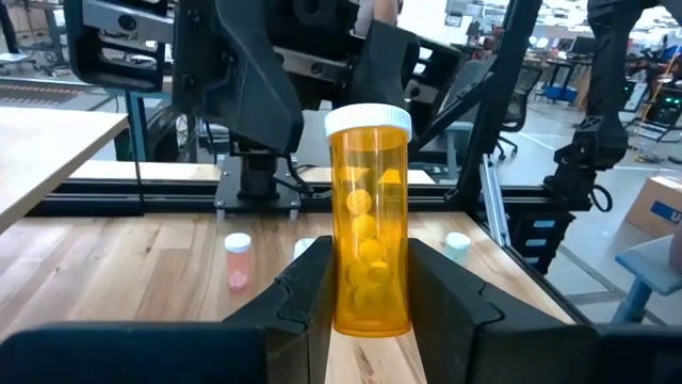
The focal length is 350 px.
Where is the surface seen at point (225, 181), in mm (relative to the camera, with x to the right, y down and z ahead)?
(-191, -21, 557)

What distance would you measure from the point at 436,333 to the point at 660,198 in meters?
3.335

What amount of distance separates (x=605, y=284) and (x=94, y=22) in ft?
7.927

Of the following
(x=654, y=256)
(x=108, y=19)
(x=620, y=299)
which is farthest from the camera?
(x=620, y=299)

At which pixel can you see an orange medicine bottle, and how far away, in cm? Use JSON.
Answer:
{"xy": [371, 223], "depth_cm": 9.4}

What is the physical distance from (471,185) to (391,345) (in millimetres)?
348

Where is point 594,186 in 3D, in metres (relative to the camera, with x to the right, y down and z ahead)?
(0.482, -0.017, 0.657)

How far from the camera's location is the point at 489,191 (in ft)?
1.833

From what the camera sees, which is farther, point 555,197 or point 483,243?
point 555,197

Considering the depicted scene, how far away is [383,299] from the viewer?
0.091m

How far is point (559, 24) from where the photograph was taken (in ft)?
13.171

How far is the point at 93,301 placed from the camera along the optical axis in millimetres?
343

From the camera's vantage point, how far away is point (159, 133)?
1803 millimetres

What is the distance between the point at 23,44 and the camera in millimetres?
4408

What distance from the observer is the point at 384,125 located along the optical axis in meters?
0.096

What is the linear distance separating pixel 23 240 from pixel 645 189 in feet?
11.299

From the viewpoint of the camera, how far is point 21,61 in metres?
4.131

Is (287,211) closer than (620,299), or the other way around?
(287,211)
